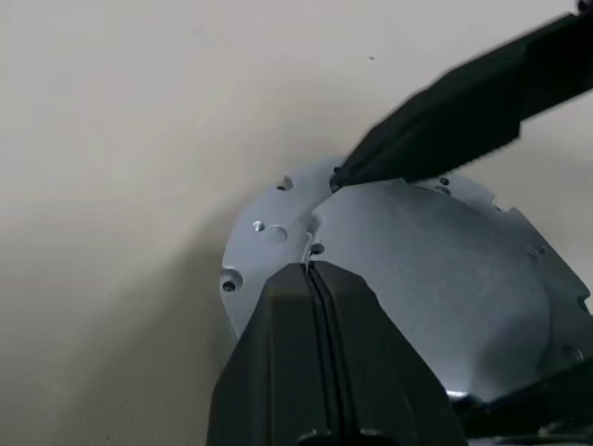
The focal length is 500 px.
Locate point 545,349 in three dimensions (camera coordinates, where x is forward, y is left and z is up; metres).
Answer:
(0.111, -0.055, -0.028)

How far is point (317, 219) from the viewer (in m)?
0.12

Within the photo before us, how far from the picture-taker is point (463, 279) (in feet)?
0.39

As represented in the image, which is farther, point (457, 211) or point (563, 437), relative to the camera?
point (457, 211)

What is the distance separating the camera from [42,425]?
10.8 centimetres

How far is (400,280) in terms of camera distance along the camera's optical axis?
0.12 meters

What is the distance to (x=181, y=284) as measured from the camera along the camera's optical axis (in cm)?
13.9

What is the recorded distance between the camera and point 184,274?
0.14 metres

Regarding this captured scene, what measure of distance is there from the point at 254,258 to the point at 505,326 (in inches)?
2.30

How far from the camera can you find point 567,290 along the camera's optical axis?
0.413 ft

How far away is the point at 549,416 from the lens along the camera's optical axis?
0.274ft

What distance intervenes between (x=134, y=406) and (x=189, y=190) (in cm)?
7.0

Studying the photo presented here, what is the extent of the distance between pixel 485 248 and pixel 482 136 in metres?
0.03

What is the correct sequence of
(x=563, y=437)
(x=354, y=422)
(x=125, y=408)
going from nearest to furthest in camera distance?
1. (x=354, y=422)
2. (x=563, y=437)
3. (x=125, y=408)

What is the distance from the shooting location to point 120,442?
11.0cm

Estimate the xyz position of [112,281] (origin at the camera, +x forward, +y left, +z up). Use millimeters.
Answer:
(135, 52, -17)

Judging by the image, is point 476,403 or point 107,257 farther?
point 107,257

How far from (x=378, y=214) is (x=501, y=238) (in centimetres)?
3.3

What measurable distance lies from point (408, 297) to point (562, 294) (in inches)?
1.68

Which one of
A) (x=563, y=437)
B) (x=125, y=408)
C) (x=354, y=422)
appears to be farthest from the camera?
(x=125, y=408)

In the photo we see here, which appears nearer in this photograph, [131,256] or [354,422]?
[354,422]

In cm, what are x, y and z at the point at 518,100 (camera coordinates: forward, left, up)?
(12.6, -5.5, 3.0)

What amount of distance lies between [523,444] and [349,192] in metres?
0.07
